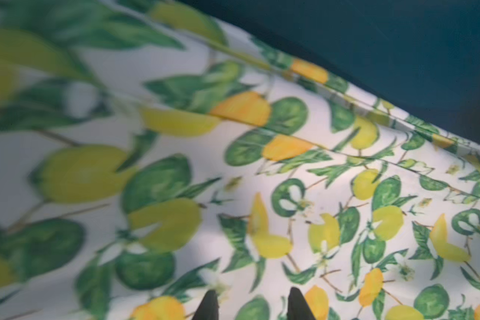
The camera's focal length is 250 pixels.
Which horizontal and vertical shift centers the end effector on the lemon cloth at pixel (135, 161)? Use cm. left 3.7 centimetres / up 4.8 centimetres
